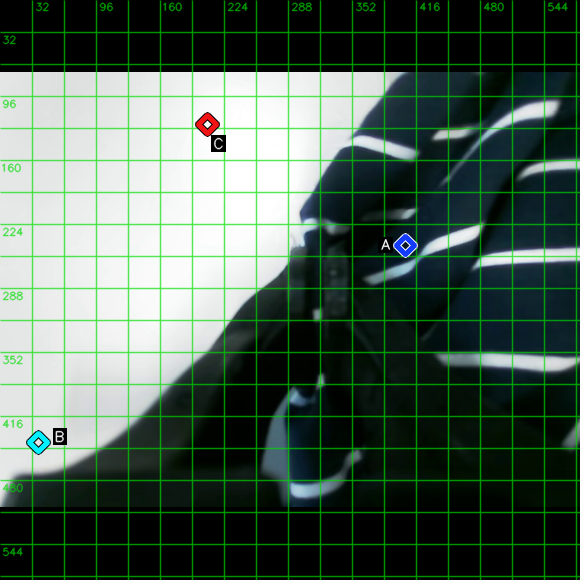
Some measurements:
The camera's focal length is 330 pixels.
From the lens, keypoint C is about 136 mm away.
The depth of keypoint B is 124 mm.
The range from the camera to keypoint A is 124 mm.
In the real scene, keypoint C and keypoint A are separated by 93 mm, point to point.
